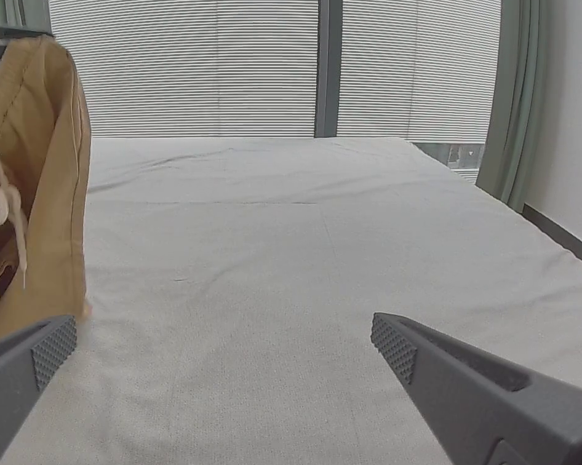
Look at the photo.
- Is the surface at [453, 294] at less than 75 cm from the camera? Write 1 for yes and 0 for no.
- 1
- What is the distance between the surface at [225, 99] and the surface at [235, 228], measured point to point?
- 95.1 cm
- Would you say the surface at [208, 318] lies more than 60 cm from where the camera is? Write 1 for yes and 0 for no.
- 0
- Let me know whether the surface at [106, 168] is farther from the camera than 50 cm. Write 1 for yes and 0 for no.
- 1
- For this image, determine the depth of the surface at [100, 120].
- 129.5 cm
